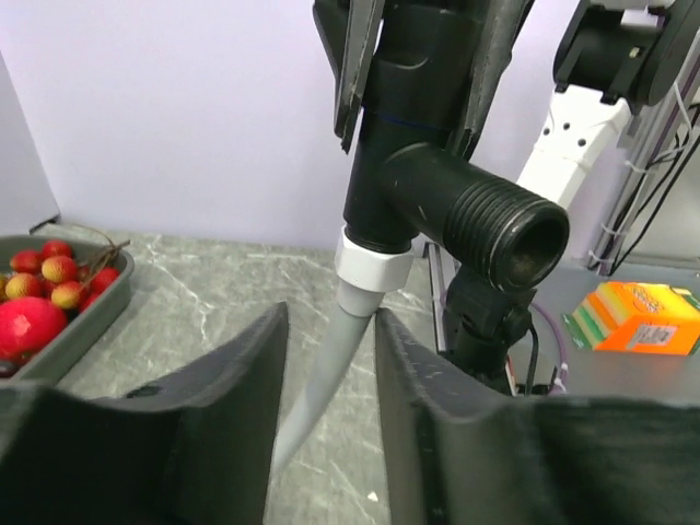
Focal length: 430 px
<question>I want the one farther from the camera, the point at (248, 203) or the point at (156, 366).</question>
<answer>Probably the point at (248, 203).</answer>
<question>Is the point at (179, 496) in excess of 1 inch from the lens?</question>
<answer>yes</answer>
<question>How far back from the lens is the point at (176, 217)? Give it in inches.</question>
<answer>The depth is 31.8 inches.</answer>
<question>Distance, the point at (156, 366) to the point at (456, 287)? Give it in inches.</question>
<answer>I'd say 14.6 inches.</answer>
<question>Find the distance between the point at (456, 287) and the camera. Give it in inches.</question>
<answer>Roughly 18.3 inches from the viewpoint.</answer>
<question>Less than 3 inches between the lens and the point at (652, 451)?</question>
<answer>yes</answer>
<question>does the point at (593, 377) exceed 30 inches in distance from the camera</question>
<answer>no</answer>
<question>The point at (176, 217) is how far from the point at (593, 377)? Give it in inches.</question>
<answer>That's roughly 28.7 inches.</answer>
